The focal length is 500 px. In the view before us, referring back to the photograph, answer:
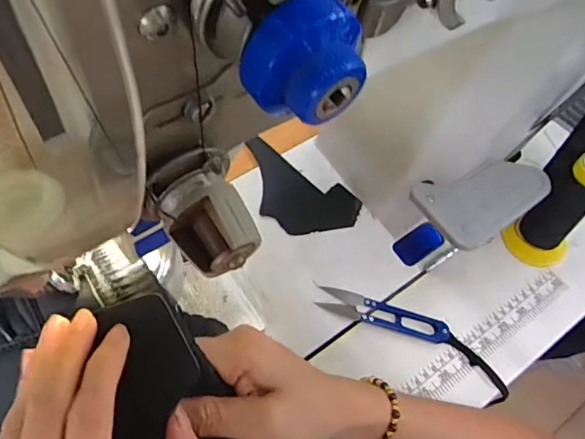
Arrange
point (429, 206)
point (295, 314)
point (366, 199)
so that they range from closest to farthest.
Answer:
point (429, 206) → point (295, 314) → point (366, 199)

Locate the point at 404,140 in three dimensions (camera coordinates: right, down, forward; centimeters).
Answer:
(9.1, -6.4, 40.6)

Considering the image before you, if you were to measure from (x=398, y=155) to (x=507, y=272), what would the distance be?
0.591ft

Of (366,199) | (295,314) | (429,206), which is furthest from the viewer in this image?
(366,199)

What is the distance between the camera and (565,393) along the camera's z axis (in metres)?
1.530

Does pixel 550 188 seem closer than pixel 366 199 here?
Yes

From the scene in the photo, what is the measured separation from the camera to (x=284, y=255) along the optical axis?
0.474 meters

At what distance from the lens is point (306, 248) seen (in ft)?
1.595

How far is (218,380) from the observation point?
25.0 centimetres

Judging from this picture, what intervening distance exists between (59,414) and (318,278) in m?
0.300

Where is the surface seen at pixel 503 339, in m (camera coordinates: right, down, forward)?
(0.194, 0.111, 0.458)

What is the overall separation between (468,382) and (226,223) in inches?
15.13

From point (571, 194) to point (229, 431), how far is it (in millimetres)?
362

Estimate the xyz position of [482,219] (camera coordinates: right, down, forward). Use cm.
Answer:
(15.7, 0.0, 41.3)

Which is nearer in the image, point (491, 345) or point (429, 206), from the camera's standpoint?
point (429, 206)

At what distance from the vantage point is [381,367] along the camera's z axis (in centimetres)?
43.5

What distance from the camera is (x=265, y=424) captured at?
243 mm

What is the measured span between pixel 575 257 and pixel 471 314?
14.2cm

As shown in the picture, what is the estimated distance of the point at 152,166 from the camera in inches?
4.87

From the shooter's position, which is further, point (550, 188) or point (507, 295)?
point (507, 295)

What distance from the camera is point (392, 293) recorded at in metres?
0.478

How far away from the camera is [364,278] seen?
0.482m

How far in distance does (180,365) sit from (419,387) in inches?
10.46
